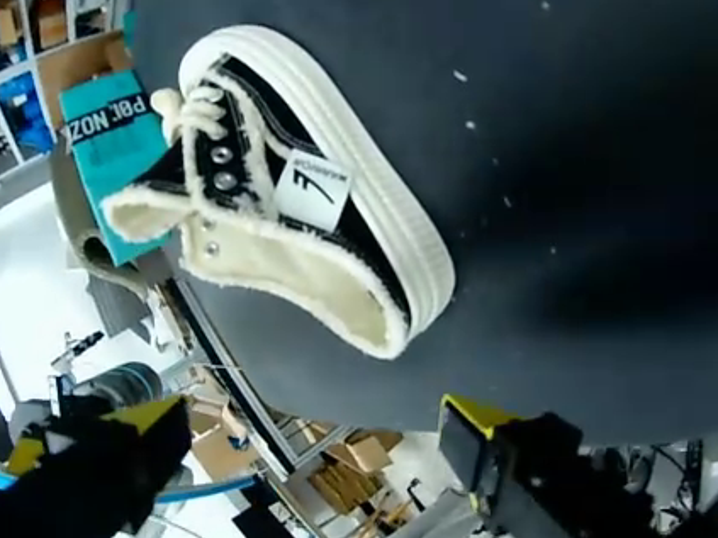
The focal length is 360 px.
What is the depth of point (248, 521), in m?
2.541
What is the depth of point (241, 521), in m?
2.529
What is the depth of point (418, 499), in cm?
194.9
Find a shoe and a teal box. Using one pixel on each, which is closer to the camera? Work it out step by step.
Shoe: at (284, 197), depth ≈ 17.3 cm
Teal box: at (111, 133), depth ≈ 46.5 cm
Depths: 17.3 < 46.5
Closer to the camera: shoe
